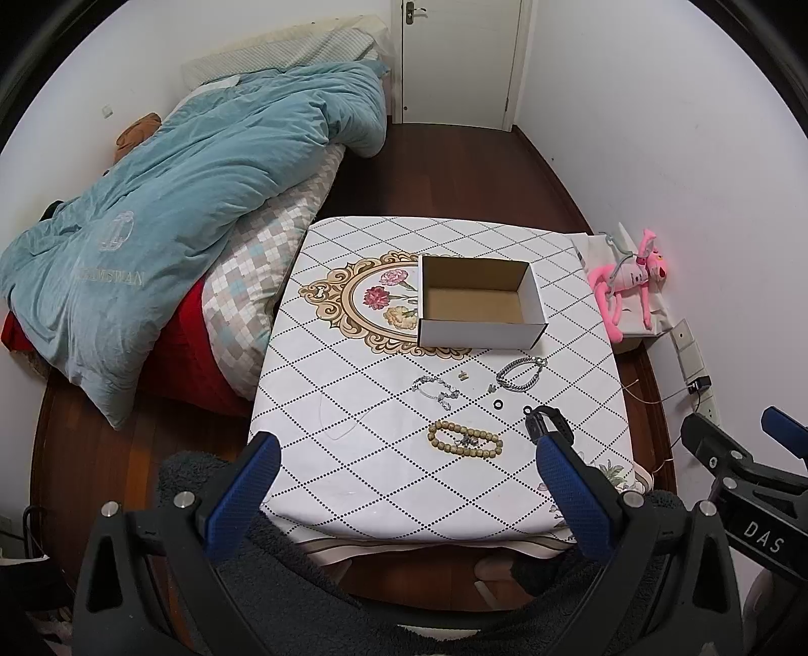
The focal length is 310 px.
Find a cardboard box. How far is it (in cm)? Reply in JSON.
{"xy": [472, 302], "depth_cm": 49.6}
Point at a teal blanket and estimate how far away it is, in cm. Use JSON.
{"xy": [228, 162], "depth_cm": 44.7}
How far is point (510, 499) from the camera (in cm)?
34.4
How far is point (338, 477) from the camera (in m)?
0.36
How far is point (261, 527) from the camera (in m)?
0.29
